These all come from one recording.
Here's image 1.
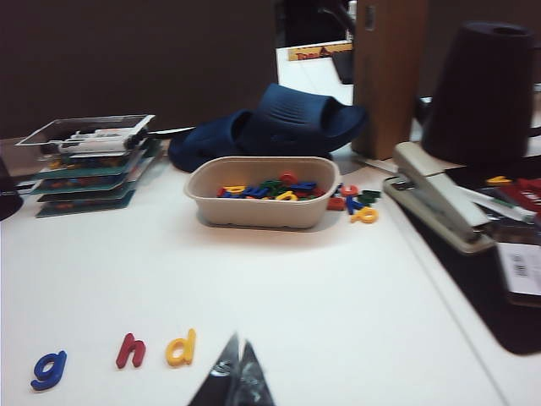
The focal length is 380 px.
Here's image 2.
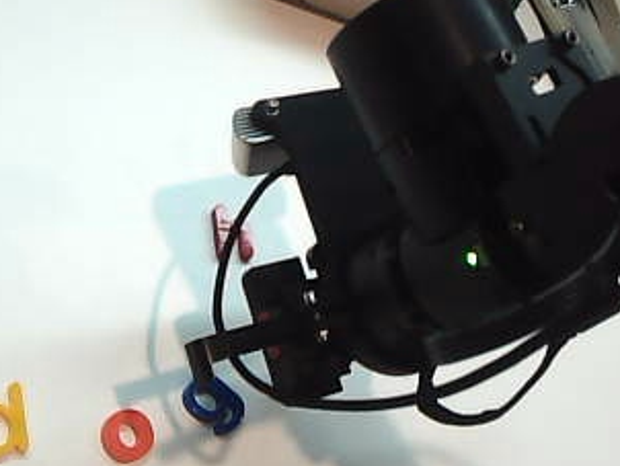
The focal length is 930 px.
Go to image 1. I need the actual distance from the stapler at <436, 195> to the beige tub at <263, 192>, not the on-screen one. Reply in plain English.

Straight line: 211 mm.

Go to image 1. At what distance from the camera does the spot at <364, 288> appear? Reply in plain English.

Approximately 372 mm.

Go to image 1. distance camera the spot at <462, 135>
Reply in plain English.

Around 544 mm.

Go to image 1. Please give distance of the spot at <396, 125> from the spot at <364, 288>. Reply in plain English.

That's roughly 289 mm.

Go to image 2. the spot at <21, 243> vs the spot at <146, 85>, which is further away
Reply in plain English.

The spot at <146, 85> is farther.

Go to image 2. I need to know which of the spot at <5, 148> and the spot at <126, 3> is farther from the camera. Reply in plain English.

I think the spot at <126, 3>.

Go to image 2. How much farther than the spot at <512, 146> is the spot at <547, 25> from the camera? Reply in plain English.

The spot at <547, 25> is farther by 455 mm.

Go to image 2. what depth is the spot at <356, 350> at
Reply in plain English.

Close to 367 mm.

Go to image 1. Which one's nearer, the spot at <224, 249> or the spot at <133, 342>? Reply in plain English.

The spot at <133, 342> is closest.

